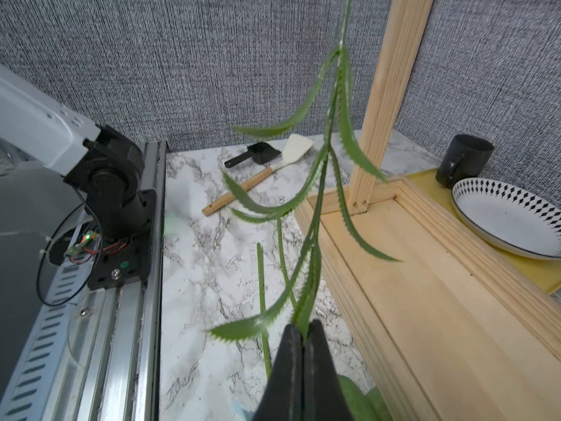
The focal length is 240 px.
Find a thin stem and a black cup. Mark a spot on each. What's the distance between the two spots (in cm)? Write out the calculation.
Thin stem: pixel (260, 256), depth ~ 36.9 cm
Black cup: pixel (468, 152), depth ~ 49.1 cm
Gap in the image plane ~ 45.0 cm
Depth gap = 49.1 - 36.9 = 12.2 cm
Total distance = sqrt(gap in the image plane**2 + depth gap**2) = sqrt(45.0**2 + 12.2**2) = 46.6 cm
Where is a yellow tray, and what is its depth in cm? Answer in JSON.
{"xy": [550, 274], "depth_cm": 38.0}
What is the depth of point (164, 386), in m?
0.246
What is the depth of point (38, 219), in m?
0.405
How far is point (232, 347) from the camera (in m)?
0.278
